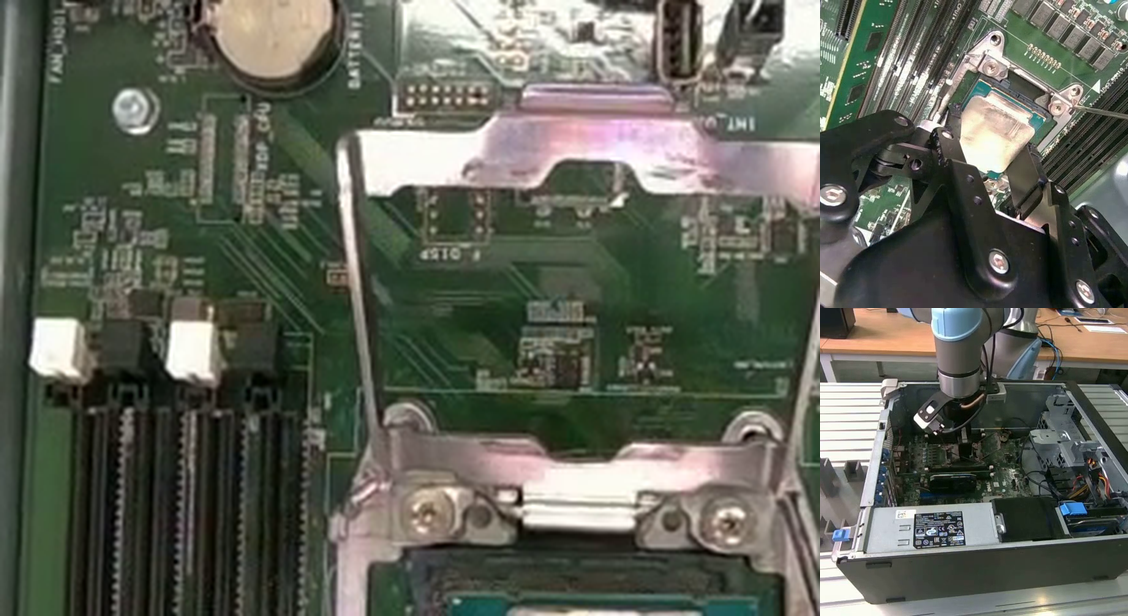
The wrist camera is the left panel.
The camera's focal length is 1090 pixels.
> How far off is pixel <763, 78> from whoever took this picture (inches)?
6.7in or so.
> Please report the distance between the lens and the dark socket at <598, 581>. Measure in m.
I'd say 0.161m.
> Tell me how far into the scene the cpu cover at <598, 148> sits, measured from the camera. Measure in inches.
I'd say 6.7in.
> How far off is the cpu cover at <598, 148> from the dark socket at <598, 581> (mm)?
approx 67mm
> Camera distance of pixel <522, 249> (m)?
It's roughly 0.174m from the lens.
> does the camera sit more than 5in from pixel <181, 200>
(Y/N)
Y
